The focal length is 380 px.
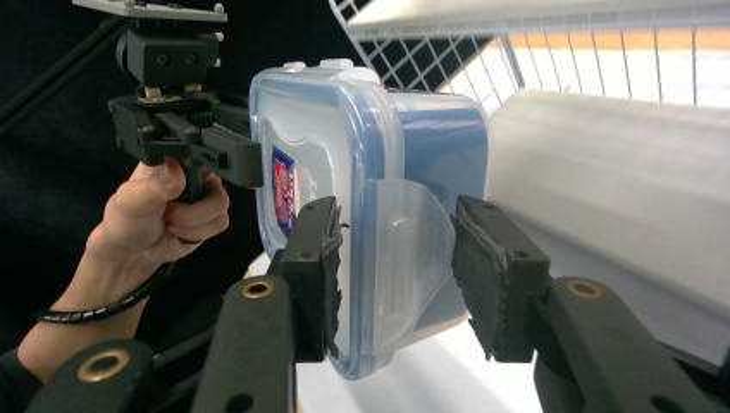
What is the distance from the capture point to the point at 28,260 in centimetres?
101.6

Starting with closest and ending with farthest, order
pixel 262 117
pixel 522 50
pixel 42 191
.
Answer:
pixel 262 117 < pixel 522 50 < pixel 42 191

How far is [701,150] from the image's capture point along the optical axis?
0.276 meters

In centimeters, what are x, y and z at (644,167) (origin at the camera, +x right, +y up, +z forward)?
(22.1, 3.0, 29.2)

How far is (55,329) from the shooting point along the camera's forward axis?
0.308 metres

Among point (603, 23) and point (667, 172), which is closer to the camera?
point (603, 23)

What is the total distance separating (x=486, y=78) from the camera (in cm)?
51.5

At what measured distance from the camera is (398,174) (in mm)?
90

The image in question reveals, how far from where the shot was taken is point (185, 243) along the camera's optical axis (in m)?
0.295

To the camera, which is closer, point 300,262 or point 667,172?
point 300,262

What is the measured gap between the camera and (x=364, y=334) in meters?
0.097

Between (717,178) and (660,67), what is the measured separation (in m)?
0.166

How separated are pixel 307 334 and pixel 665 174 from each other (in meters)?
0.319

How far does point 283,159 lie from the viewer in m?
0.164

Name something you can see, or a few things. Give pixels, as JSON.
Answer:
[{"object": "container", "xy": [345, 129]}]

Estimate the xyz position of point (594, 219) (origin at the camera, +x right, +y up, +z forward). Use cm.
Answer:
(17.8, -1.0, 28.8)

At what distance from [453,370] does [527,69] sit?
1.266ft

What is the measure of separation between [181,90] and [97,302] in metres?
0.198
